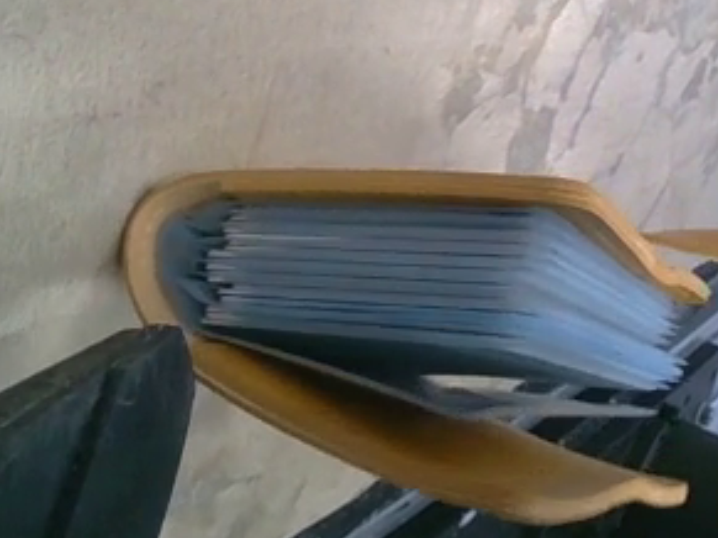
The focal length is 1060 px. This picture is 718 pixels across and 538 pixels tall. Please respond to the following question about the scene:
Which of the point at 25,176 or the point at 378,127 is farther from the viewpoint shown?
the point at 378,127

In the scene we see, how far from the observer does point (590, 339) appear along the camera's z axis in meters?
0.170

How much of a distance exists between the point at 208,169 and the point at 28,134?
0.122ft

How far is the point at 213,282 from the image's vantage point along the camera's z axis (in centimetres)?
17.3

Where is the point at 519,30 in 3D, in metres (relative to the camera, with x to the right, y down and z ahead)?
(0.039, -0.058, 0.252)

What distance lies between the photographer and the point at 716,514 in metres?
0.410

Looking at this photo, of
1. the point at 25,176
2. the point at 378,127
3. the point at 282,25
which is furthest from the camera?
the point at 378,127

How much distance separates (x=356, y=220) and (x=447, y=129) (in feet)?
0.290

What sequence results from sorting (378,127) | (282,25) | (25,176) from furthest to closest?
1. (378,127)
2. (282,25)
3. (25,176)

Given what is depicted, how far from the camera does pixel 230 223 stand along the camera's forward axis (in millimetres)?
171

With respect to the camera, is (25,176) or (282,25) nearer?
(25,176)

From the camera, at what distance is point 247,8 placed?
0.578 feet

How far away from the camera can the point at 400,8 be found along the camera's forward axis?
21.0 centimetres

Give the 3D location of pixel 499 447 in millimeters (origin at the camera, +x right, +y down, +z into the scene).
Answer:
(22, 27, 164)

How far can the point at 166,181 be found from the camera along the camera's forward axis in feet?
0.581

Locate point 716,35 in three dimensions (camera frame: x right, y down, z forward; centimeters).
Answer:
(13.4, -8.7, 37.8)

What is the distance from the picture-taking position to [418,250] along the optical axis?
0.158 m

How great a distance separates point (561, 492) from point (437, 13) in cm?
11.1

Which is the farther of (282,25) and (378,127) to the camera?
(378,127)

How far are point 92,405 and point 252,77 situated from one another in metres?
0.078

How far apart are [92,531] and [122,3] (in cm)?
7.3

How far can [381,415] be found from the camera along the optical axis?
16.8cm
